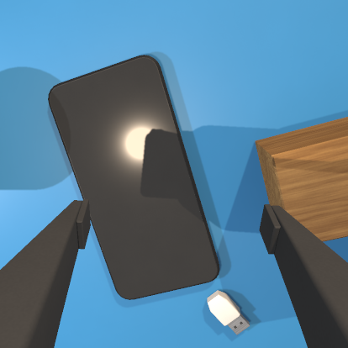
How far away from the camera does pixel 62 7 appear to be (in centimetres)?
24.4

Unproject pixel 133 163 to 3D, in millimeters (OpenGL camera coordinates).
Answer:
(-27, 7, -254)

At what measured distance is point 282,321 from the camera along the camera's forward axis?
0.280 meters

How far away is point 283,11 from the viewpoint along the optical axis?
0.779 ft

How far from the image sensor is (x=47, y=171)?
0.267 m

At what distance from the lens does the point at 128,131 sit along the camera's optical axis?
249 mm

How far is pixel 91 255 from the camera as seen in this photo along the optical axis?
27.8 centimetres

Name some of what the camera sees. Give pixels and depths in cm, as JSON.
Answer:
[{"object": "plug", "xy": [227, 312], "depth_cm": 27.0}, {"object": "phone", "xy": [135, 178], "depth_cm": 25.6}]

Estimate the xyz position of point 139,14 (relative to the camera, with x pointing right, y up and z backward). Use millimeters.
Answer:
(-22, 99, -242)

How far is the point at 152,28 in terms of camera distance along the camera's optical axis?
0.798ft

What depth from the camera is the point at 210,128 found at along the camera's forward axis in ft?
0.834
